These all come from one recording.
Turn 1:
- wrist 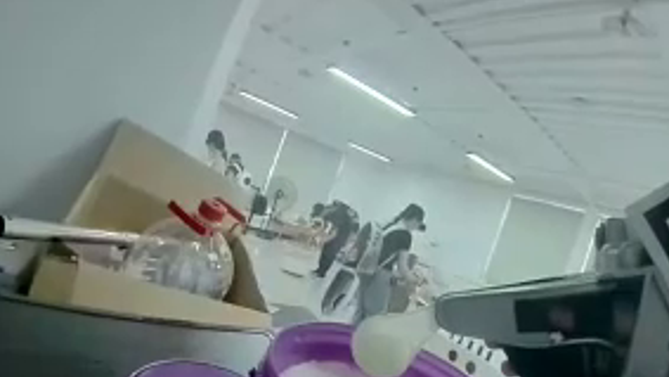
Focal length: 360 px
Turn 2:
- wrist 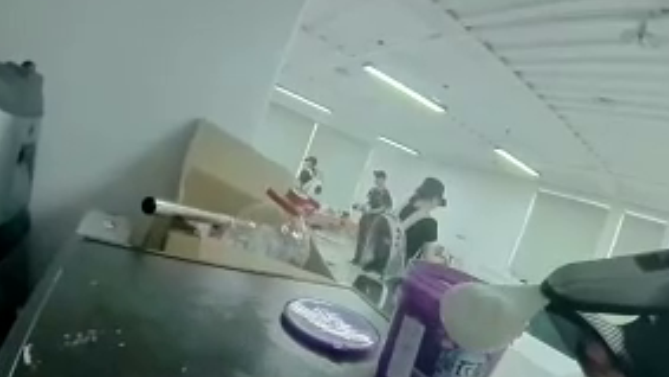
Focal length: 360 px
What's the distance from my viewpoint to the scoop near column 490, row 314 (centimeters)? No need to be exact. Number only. 19
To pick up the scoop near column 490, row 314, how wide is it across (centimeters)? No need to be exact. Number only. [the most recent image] 4
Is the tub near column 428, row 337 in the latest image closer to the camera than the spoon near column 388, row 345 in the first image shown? no
